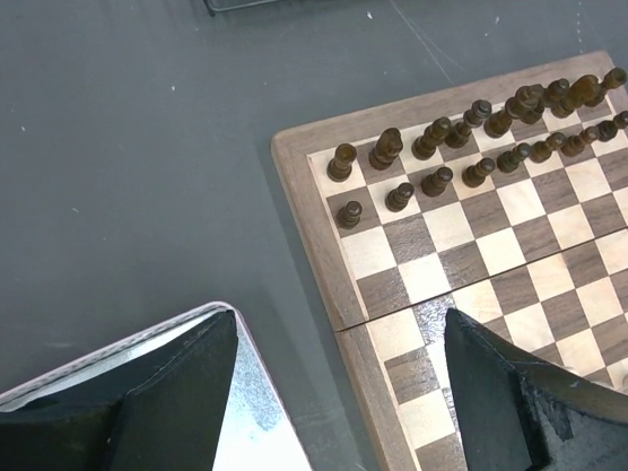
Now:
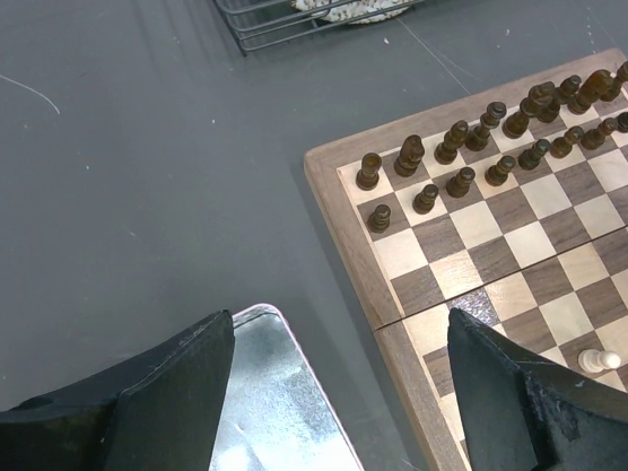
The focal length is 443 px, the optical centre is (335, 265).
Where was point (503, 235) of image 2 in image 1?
[475, 240]
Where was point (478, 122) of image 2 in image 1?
[460, 117]
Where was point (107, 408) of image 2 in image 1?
on the gripper
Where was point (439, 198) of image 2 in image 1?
[414, 196]
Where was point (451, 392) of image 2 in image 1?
[410, 400]
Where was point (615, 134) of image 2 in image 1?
[594, 143]
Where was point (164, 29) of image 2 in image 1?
out of view
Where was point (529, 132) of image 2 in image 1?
[510, 133]
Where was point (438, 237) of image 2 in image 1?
[409, 238]
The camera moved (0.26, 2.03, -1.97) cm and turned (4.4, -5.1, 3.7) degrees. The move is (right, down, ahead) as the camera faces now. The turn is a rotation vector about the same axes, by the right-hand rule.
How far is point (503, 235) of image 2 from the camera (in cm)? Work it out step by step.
In image 1: (475, 240)
Lens distortion: small
Without the rotation = (475, 240) rotated by (-4.4, 5.1, -3.7) degrees = (518, 263)
Disparity in y = 263 - 235 = 28 px
Pixels from centre = 263 - 265 = -2 px
Depth = (focal length × move down - pixels from centre × move ahead) / disparity = (443 × 2.03 - (-2) × (-1.97)) / 28 = (899.29 - 3.94) / 28 = 895.35 / 28 = 32.0 cm
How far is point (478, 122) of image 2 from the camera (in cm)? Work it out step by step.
In image 1: (460, 117)
Lens distortion: small
Without the rotation = (460, 117) rotated by (-4.4, 5.1, -3.7) degrees = (491, 141)
Disparity in y = 141 - 122 = 19 px
Pixels from centre = 141 - 265 = -124 px
Depth = (focal length × move down - pixels from centre × move ahead) / disparity = (443 × 2.03 - (-124) × (-1.97)) / 19 = (899.29 - 244.28) / 19 = 655.01 / 19 = 34.5 cm
